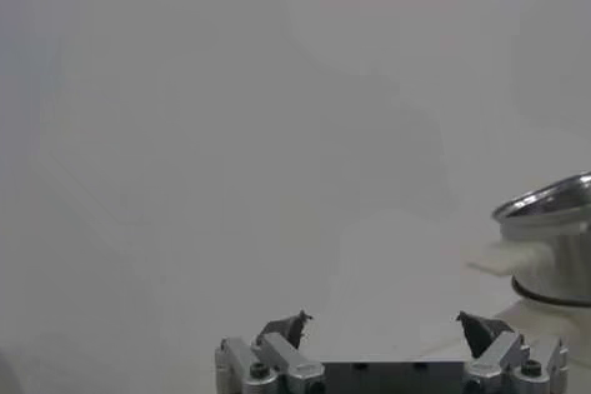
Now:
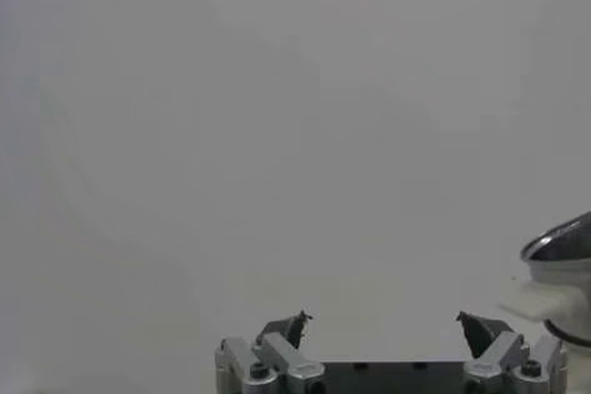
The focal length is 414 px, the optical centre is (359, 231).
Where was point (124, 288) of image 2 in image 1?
[84, 241]
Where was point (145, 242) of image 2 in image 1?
[107, 193]
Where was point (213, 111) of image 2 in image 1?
[182, 59]
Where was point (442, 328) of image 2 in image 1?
[414, 295]
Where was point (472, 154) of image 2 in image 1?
[452, 120]
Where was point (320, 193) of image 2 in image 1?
[293, 151]
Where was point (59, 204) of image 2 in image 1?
[13, 149]
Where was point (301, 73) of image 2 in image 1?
[277, 24]
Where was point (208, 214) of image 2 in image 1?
[174, 167]
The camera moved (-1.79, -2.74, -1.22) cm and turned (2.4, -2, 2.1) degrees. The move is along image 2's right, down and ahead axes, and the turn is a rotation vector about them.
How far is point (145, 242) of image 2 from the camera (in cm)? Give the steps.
Match in image 1: (107, 193)
Lens distortion: small
Without the rotation = (107, 193) rotated by (-2.4, 2, -2.1) degrees = (126, 220)
Parallax in y = 220 - 242 = -22 px
Pixels from centre = 220 - 231 = -11 px
Depth = (focal length · move down - pixels from centre · move ahead) / parallax = (414 · (-2.74) - (-11) · (-1.22)) / (-22) = (-1134.36 - 13.42) / (-22) = -1147.78 / (-22) = 52.2 cm
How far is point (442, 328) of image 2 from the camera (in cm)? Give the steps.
Match in image 1: (414, 295)
Lens distortion: small
Without the rotation = (414, 295) rotated by (-2.4, 2, -2.1) degrees = (432, 311)
Parallax in y = 311 - 328 = -17 px
Pixels from centre = 311 - 231 = 80 px
Depth = (focal length · move down - pixels from centre · move ahead) / parallax = (414 · (-2.74) - 80 · (-1.22)) / (-17) = (-1134.36 - (-97.6)) / (-17) = -1036.76 / (-17) = 61.0 cm
